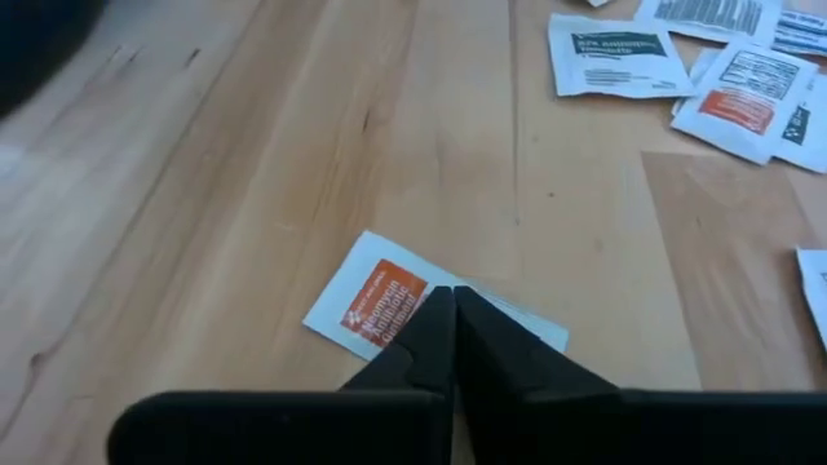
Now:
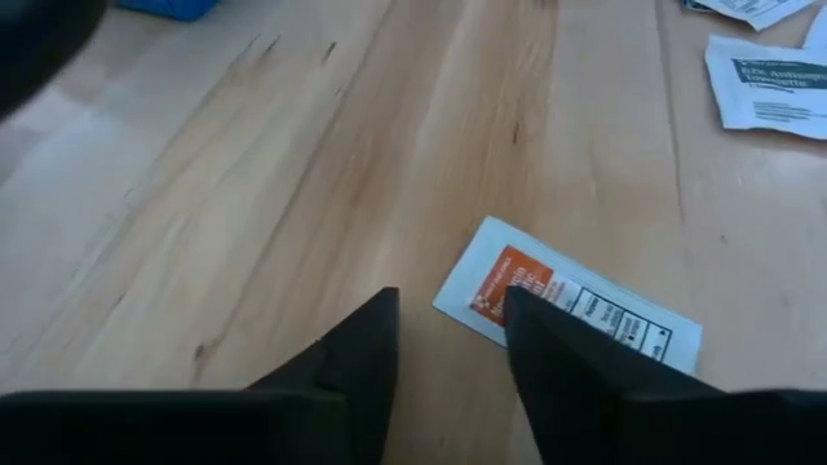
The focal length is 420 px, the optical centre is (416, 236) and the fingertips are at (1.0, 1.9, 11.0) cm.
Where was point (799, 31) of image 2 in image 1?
[632, 5]
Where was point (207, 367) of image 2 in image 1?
[42, 374]
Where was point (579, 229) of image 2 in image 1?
[415, 207]
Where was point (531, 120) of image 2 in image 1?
[383, 107]
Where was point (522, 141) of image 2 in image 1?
[372, 128]
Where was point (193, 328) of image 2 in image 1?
[29, 338]
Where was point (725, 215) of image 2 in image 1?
[553, 173]
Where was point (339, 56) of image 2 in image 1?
[202, 61]
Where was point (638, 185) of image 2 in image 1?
[478, 156]
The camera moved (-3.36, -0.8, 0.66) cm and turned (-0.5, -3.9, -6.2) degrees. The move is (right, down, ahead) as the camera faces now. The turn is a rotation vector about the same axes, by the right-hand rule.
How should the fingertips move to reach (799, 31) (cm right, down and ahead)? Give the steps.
In image 1: (632, 5)
Lens distortion: small
Corrected for the turn = (632, 5) rotated by (0.5, 3.9, 6.2) degrees = (696, 18)
Shift in x = 696 - 799 = -103 px
Pixels from centre = 696 - 416 = 280 px
Depth = (focal length × move right - pixels from centre × move ahead) / shift = (420 × (-3.36) - 280 × 0.66) / (-103) = (-1411.2 - 184.8) / (-103) = -1596 / (-103) = 15.5 cm
Right of the camera ≈ 14.3 cm
Down from the camera ≈ -7.6 cm
Offset = (right, down, depth) - fingertips = (14.3, -7.6, 15.5) - (1.0, 1.9, 11.0) = (13.3, -9.5, 4.5) cm
Would closing now pinch that exact spot? no
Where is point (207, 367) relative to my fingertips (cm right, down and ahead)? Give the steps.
In image 1: (42, 374)
Lens distortion: small
Corrected for the turn = (42, 374) rotated by (0.5, 3.9, 6.2) degrees = (80, 325)
Shift in x = 80 - 207 = -127 px
Pixels from centre = 80 - 416 = -336 px
Depth = (focal length × move right - pixels from centre × move ahead) / shift = (420 × (-3.36) - (-336) × 0.66) / (-127) = (-1411.2 - (-221.76)) / (-127) = -1189.44 / (-127) = 9.4 cm
Right of the camera = (x - centre x) × depth / focal length = (207 - 416) × 9.4 / 420 = -4.7 cm
Down from the camera = (y - centre y) × depth / focal length = (367 - 236) × 9.4 / 420 = 2.9 cm
Offset = (right, down, depth) - fingertips = (-4.7, 2.9, 9.4) - (1.0, 1.9, 11.0) = (-5.7, 1.0, -1.6) cm
Would closing now pinch that exact spot? no
